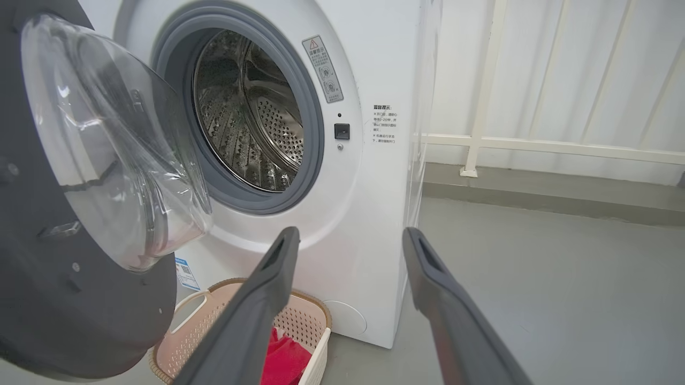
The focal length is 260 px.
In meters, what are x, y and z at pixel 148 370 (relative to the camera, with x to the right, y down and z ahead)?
(-0.410, 0.339, 0.548)

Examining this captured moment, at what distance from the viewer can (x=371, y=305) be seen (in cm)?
49.9

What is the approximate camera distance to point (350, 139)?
37.5 cm

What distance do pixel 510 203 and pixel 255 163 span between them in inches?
39.50

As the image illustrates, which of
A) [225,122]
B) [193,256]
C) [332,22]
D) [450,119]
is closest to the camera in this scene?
[332,22]

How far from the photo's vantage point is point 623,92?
3.039 ft

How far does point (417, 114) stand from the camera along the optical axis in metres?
0.338

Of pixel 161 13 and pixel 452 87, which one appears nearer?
pixel 161 13

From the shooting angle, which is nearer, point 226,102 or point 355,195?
point 355,195

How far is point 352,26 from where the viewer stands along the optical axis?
29.3 cm

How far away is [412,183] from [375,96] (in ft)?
0.504

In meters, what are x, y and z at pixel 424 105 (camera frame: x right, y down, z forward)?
(0.130, -0.166, 0.403)

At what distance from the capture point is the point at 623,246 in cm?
83.4

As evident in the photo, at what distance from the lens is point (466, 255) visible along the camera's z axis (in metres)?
0.837

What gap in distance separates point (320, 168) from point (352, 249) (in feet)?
0.479

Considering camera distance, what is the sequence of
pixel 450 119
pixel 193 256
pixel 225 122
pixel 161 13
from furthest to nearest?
pixel 450 119 → pixel 225 122 → pixel 193 256 → pixel 161 13

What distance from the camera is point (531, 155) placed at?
46.74 inches

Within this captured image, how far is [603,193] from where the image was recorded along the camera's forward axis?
0.997 meters

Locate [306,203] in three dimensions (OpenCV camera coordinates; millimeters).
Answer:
(-59, -17, 461)

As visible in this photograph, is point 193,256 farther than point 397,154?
Yes

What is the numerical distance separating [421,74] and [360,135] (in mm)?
105

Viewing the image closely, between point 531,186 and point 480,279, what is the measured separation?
604mm

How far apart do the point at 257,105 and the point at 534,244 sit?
3.316 ft
